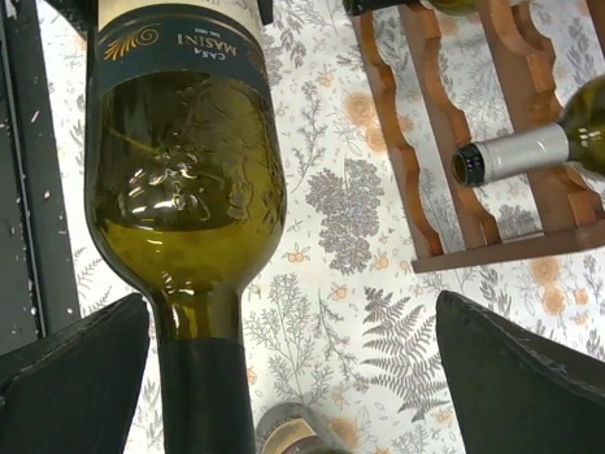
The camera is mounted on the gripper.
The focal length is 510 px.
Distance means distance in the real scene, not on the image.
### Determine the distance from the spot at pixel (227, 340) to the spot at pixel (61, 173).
approximately 43.7 centimeters

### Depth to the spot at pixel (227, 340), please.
approximately 16.2 centimeters

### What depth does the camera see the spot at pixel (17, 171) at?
approximately 52.2 centimeters

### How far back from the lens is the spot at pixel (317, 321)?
approximately 54.9 centimeters

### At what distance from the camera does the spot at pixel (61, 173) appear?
approximately 52.4 centimeters

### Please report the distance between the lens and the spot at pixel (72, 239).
approximately 51.6 centimeters

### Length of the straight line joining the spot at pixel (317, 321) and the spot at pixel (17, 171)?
approximately 35.1 centimeters

